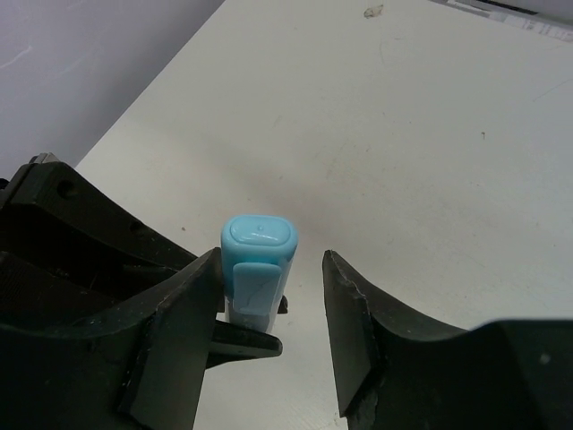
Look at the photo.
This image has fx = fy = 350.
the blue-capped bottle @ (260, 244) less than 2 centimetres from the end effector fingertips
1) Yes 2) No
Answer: 2)
